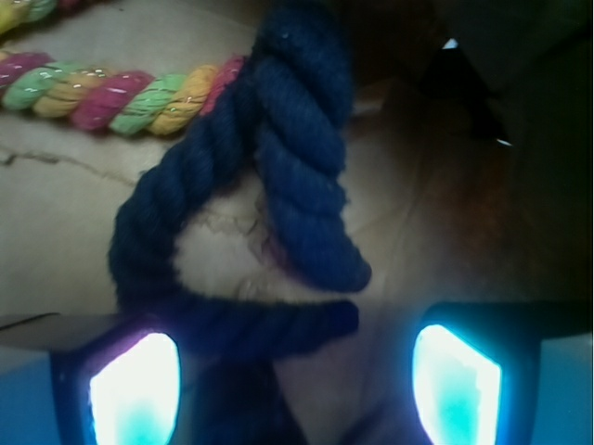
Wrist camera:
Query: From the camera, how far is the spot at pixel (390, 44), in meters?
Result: 0.101 m
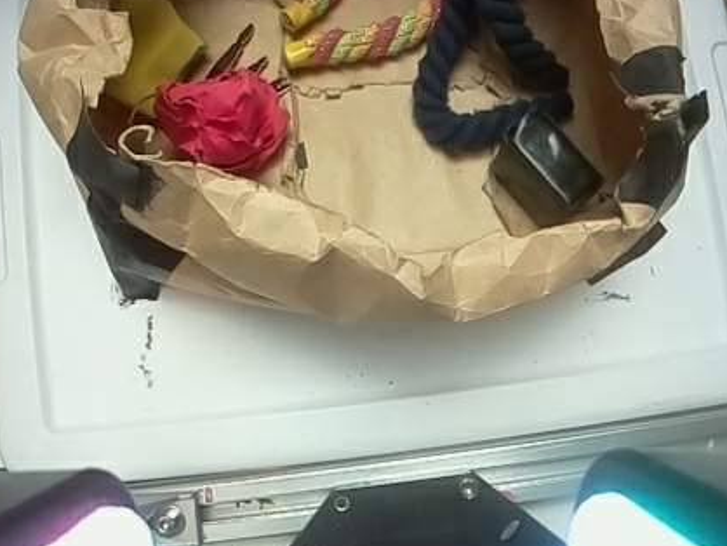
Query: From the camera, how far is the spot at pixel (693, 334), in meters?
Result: 0.292 m
